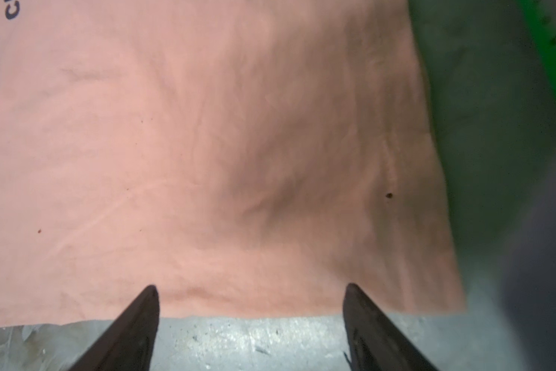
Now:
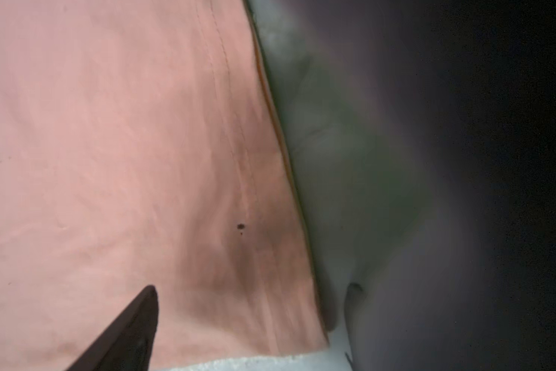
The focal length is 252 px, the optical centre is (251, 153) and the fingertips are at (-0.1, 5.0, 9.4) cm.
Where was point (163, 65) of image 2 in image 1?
[314, 46]
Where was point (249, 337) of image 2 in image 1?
[385, 294]
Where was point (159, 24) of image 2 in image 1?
[315, 9]
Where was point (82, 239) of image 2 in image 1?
[218, 196]
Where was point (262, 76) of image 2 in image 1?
[420, 63]
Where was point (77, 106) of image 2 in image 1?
[223, 77]
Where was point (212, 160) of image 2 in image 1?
[358, 135]
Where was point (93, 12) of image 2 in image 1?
out of view
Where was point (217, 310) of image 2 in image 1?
[354, 268]
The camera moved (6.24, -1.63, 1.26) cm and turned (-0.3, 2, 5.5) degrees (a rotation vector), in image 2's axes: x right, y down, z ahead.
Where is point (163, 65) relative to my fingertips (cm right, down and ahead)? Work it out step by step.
Same point in image 1: (314, 46)
Lens distortion: small
With the camera's turn undone = (314, 46) rotated by (0.3, -2, -5.5) degrees = (294, 40)
Shift in x = 294 − 163 = 131 px
Pixels from centre = 294 − 251 = 43 px
Depth = (focal length × move right − pixels from centre × move ahead) / shift = (252 × 6.24 − 43 × 1.26) / 131 = (1572.48 − 54.18) / 131 = 1518.3 / 131 = 11.6 cm
Right of the camera ≈ -4.1 cm
Down from the camera ≈ -3.8 cm
From the fingertips = (right, down, depth) − fingertips = (-4.1, -3.8, 11.6) − (-0.1, 5.0, 9.4) = (-4.0, -8.8, 2.2) cm
Would closing now pinch that exact spot? no
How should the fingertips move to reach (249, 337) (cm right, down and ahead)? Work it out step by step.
Same point in image 1: (385, 294)
Lens distortion: small
With the camera's turn undone = (385, 294) rotated by (0.3, -2, -5.5) degrees = (386, 277)
Shift in x = 386 − 249 = 137 px
Pixels from centre = 386 − 251 = 135 px
Depth = (focal length × move right − pixels from centre × move ahead) / shift = (252 × 6.24 − 135 × 1.26) / 137 = (1572.48 − 170.1) / 137 = 1402.38 / 137 = 10.2 cm
Right of the camera ≈ -0.1 cm
Down from the camera ≈ 6.9 cm
From the fingertips = (right, down, depth) − fingertips = (-0.1, 6.9, 10.2) − (-0.1, 5.0, 9.4) = (0.0, 1.9, 0.8) cm
Would closing now pinch that exact spot? no
